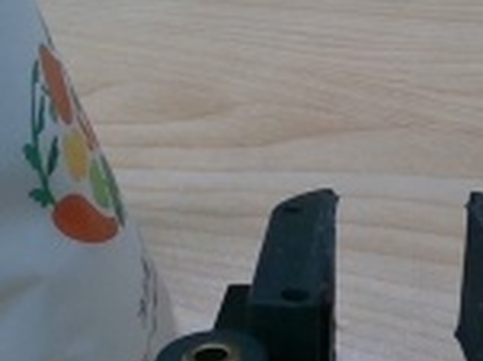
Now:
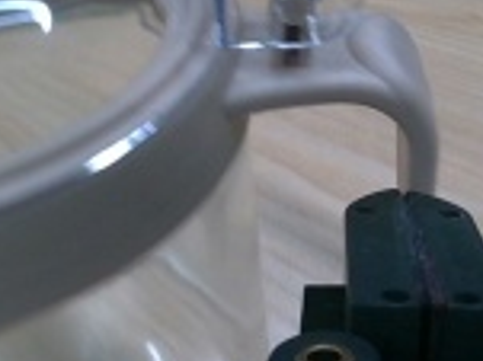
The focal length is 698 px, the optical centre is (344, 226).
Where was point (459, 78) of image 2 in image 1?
out of view
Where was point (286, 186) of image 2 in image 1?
out of view
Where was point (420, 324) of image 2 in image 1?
on the gripper
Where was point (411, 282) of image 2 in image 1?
on the gripper
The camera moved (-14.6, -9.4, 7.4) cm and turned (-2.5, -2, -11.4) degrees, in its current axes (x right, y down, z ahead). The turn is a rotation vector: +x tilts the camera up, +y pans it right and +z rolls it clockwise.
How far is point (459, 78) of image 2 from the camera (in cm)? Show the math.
Same point in image 1: out of view, so can't triangulate
Depth ≈ 23.9 cm
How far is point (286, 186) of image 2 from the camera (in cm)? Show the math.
Same point in image 1: out of view, so can't triangulate
Depth ≈ 20.2 cm
